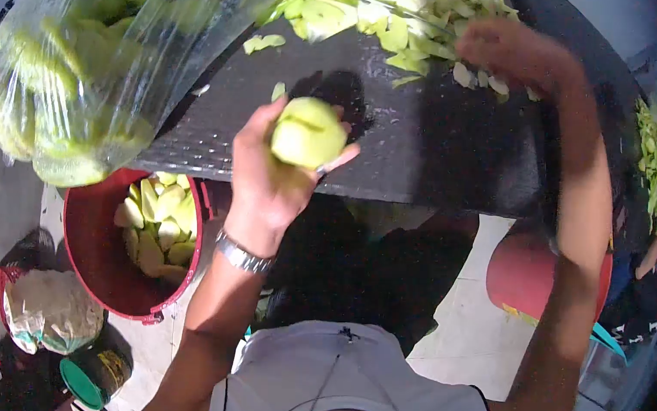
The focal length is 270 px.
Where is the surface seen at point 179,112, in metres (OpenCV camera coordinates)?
(-0.202, -0.127, 0.309)

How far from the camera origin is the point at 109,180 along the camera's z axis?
2.101 ft

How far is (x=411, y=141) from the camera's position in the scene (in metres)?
0.34

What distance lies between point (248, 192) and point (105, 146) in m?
0.17

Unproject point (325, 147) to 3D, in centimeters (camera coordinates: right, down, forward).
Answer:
(-0.2, -5.5, 25.0)

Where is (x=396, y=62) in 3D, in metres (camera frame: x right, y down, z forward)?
(0.102, -0.200, 0.332)

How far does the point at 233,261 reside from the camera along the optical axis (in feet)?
0.87

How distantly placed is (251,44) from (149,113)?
0.581 ft

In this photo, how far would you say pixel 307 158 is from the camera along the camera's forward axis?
0.25 metres

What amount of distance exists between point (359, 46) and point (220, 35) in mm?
193

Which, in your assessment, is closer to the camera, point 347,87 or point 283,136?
point 283,136

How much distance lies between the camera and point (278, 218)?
25.7 cm

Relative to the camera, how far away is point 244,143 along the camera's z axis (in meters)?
0.24

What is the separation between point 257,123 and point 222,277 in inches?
6.71

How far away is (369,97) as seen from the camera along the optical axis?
1.087 ft

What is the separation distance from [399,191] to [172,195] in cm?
66.7

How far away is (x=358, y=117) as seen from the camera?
0.33 metres

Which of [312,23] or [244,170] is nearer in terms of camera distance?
[244,170]

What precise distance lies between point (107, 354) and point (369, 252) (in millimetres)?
1321

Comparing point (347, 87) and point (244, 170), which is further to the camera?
point (347, 87)

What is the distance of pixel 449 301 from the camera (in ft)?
3.44
